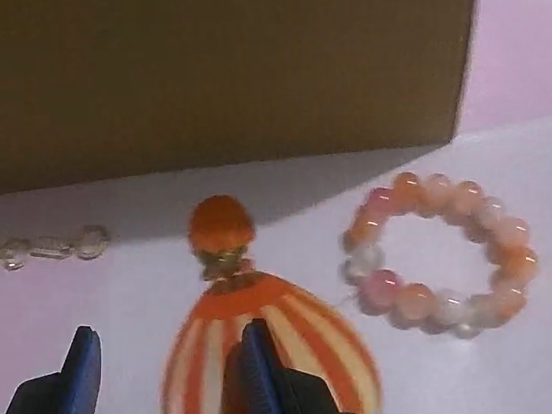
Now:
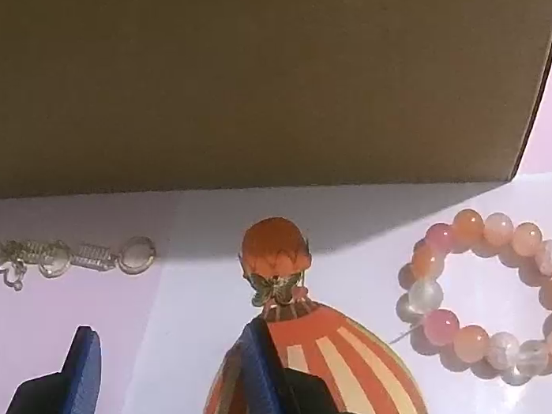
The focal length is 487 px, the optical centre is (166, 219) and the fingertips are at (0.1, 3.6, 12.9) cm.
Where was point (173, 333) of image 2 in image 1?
[128, 313]
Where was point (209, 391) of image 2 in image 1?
[165, 367]
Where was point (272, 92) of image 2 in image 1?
[200, 77]
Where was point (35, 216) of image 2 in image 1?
out of view
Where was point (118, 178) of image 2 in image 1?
[70, 171]
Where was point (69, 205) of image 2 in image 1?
[26, 200]
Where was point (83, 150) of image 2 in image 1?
[33, 147]
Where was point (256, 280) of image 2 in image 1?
[204, 256]
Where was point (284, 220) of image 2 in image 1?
[228, 198]
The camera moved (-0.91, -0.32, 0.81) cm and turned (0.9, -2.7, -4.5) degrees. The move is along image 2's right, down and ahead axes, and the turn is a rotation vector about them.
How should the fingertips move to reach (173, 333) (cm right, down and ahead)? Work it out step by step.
Match in image 1: (128, 313)
Lens distortion: small
With the camera's turn undone = (128, 313) rotated by (-0.9, 2.7, 4.5) degrees = (143, 318)
Disparity in x = 143 - 173 = -30 px
Pixels from centre = 143 - 166 = -23 px
Depth = (focal length · move right - pixels from centre · move ahead) / disparity = (487 · (-0.91) - (-23) · 0.81) / (-30) = (-443.17 - (-18.63)) / (-30) = -424.54 / (-30) = 14.2 cm
Right of the camera = (x - centre x) · depth / focal length = (173 - 166) · 14.2 / 487 = 0.2 cm
Down from the camera = (y - centre y) · depth / focal length = (333 - 219) · 14.2 / 487 = 3.3 cm
Offset = (right, down, depth) - fingertips = (0.2, 3.3, 14.2) - (0.1, 3.6, 12.9) = (0.1, -0.3, 1.3) cm
Would closing now pinch that exact spot? maybe
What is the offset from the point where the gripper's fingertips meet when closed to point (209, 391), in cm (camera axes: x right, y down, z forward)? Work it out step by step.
Match in image 1: (165, 367)
Lens distortion: too large to triangulate
Estimated depth ≈ 12.9 cm
Right of the camera ≈ 1.2 cm
Down from the camera ≈ 4.8 cm
Offset = (right, down, depth) - fingertips = (1.2, 4.8, 12.9) - (0.1, 3.6, 12.9) = (1.1, 1.2, 0.0) cm
Would closing now pinch that exact spot? maybe
